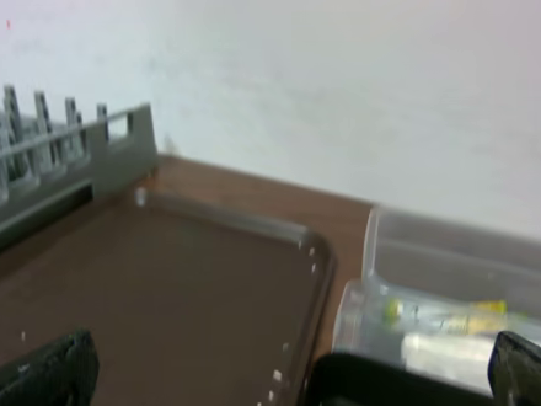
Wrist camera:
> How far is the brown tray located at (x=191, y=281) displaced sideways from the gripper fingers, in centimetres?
Just about 9.7 centimetres left.
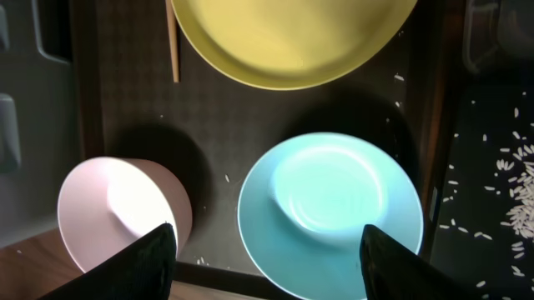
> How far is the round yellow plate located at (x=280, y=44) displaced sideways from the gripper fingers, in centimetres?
Just about 1.2 centimetres right.
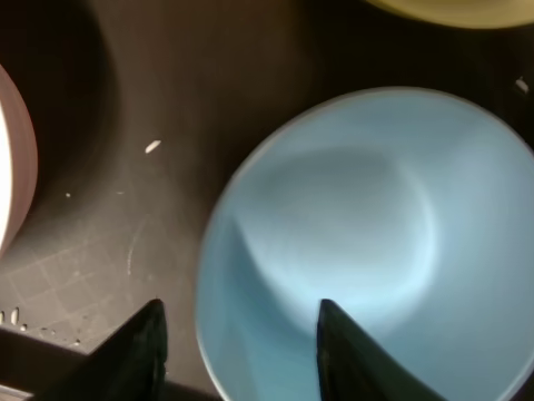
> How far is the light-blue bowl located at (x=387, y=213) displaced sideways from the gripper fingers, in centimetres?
Just about 6.3 centimetres right.
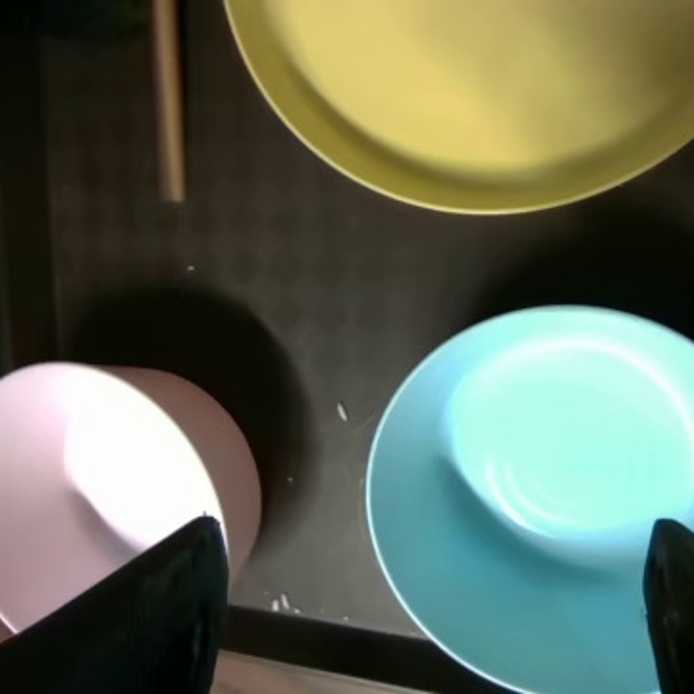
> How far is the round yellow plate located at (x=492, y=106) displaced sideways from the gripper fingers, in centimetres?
Just about 2.1 centimetres right.
